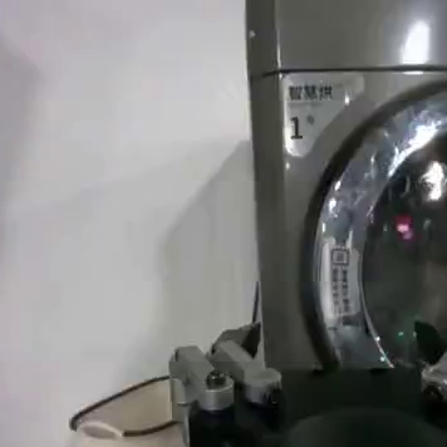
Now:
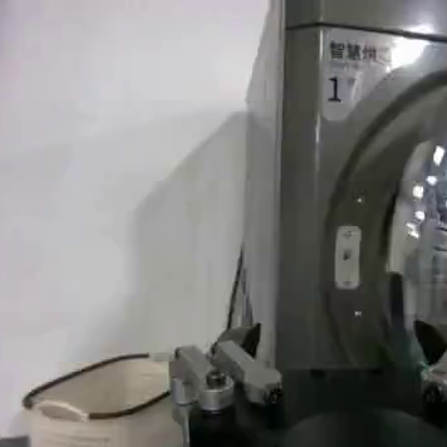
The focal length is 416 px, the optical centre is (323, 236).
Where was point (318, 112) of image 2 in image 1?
[284, 149]
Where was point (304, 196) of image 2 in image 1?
[278, 227]
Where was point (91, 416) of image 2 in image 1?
[125, 434]
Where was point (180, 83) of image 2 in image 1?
[188, 122]
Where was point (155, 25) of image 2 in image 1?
[161, 73]
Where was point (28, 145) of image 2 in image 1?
[61, 194]
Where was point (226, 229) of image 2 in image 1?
[242, 252]
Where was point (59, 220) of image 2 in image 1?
[92, 258]
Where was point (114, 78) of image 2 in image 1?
[130, 125]
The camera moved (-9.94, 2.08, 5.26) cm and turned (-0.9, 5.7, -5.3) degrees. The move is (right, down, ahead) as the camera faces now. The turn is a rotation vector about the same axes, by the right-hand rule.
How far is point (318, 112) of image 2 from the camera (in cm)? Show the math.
Same point in image 1: (284, 149)
Lens distortion: small
Without the rotation = (284, 149) rotated by (0.9, -5.7, 5.3) degrees = (250, 136)
Parallax in x = 250 − 318 = -68 px
Pixels from centre = 250 − 323 = -73 px
Depth = (focal length × move right − pixels from centre × move ahead) ÷ parallax = (416 × (-9.94) − (-73) × 5.26) ÷ (-68) = (-4135.04 − (-383.98)) ÷ (-68) = -3751.06 ÷ (-68) = 55.2 cm
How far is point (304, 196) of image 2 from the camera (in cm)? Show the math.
Same point in image 1: (278, 227)
Lens distortion: small
Without the rotation = (278, 227) rotated by (0.9, -5.7, 5.3) degrees = (237, 214)
Parallax in x = 237 − 304 = -67 px
Pixels from centre = 237 − 323 = -86 px
Depth = (focal length × move right − pixels from centre × move ahead) ÷ parallax = (416 × (-9.94) − (-86) × 5.26) ÷ (-67) = (-4135.04 − (-452.36)) ÷ (-67) = -3682.68 ÷ (-67) = 55.0 cm
